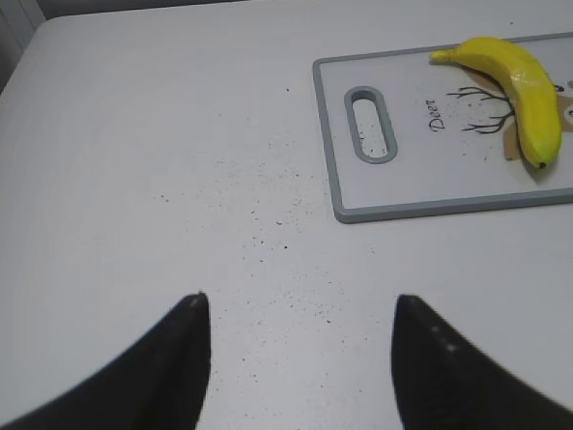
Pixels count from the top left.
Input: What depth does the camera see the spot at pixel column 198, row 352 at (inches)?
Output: 4.2 inches
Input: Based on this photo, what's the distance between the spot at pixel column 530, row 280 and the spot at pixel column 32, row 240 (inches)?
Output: 16.2 inches
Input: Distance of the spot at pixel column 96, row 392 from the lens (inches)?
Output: 3.0 inches
